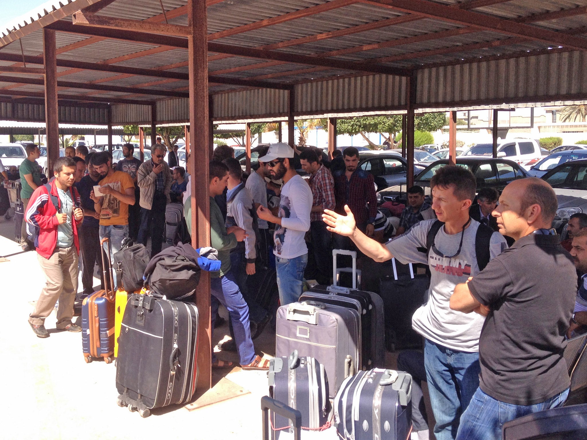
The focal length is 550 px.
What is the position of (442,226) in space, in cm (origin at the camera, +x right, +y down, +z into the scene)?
(89, 4, 330)

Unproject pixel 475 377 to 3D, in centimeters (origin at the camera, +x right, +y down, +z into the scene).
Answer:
(99, 86, 302)

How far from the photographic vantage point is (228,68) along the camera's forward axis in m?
11.8

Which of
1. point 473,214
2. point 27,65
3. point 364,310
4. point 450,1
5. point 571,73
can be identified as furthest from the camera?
point 27,65

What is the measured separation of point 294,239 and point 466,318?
83.1 inches

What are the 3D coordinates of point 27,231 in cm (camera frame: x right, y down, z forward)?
(-276, 12, 577)

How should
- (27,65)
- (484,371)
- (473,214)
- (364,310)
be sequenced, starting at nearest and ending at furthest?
(484,371)
(364,310)
(473,214)
(27,65)

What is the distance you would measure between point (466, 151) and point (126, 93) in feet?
47.4

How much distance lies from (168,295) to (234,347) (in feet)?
4.99

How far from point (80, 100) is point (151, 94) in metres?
5.76

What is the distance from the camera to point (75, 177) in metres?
6.68

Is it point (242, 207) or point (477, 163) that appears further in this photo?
point (477, 163)

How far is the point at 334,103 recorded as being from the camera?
44.3ft

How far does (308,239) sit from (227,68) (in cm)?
587

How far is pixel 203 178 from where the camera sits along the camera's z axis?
4.57 m

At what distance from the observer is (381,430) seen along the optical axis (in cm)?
323

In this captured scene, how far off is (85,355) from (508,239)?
4448mm

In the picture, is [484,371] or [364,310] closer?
[484,371]

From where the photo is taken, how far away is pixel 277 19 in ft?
23.2

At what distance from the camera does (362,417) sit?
3.29 meters

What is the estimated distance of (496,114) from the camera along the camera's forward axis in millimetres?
13867

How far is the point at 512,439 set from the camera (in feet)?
6.80

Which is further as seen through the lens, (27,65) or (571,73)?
(27,65)
